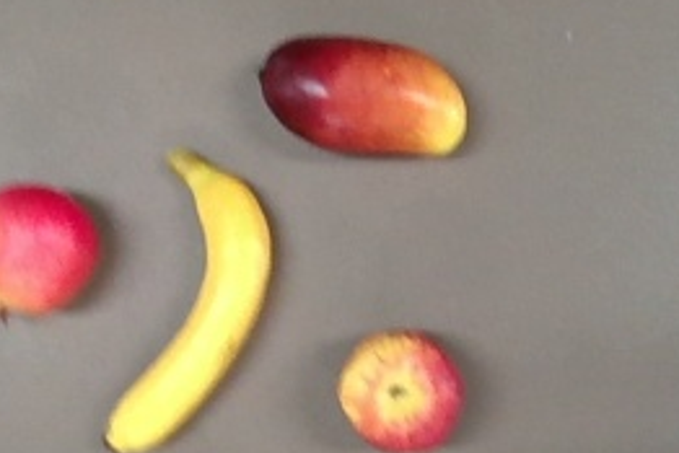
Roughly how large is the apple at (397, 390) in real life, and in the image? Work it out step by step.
Actual size ≈ 6.8 cm
Endpoints: (340, 390), (462, 390)
Size in the image = 462 − 340 = 122 px
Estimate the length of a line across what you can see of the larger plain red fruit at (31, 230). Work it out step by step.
Actual size ≈ 7.7 cm
Endpoints: (31, 185), (31, 314)
Size in the image = 314 − 185 = 129 px
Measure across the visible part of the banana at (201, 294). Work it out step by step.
Actual size ≈ 16.7 cm
Endpoints: (169, 438), (229, 173)
Size in the image = √((229 − 169)² + (438 − 173)²) = 272 px
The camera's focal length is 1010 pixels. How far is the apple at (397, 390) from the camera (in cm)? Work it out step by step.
Distance from the camera = focal length × actual size / size in the image = 1010 × 6.8 / 122 = 56.3 cm
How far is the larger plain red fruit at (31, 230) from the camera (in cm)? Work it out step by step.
Distance from the camera = focal length × actual size / size in the image = 1010 × 7.7 / 129 = 60.3 cm
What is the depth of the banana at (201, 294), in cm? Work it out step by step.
Distance from the camera = focal length × actual size / size in the image = 1010 × 16.7 / 272 = 62.0 cm
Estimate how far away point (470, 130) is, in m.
0.615
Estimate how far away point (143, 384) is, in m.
0.614
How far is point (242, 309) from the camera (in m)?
0.601
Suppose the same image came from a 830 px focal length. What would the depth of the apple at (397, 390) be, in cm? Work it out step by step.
Distance from the camera = focal length × actual size / size in the image = 830 × 6.8 / 122 = 46.3 cm
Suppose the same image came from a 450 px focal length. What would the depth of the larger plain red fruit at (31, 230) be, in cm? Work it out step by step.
Distance from the camera = focal length × actual size / size in the image = 450 × 7.7 / 129 = 26.9 cm
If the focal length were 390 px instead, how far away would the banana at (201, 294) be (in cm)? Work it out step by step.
Distance from the camera = focal length × actual size / size in the image = 390 × 16.7 / 272 = 23.9 cm
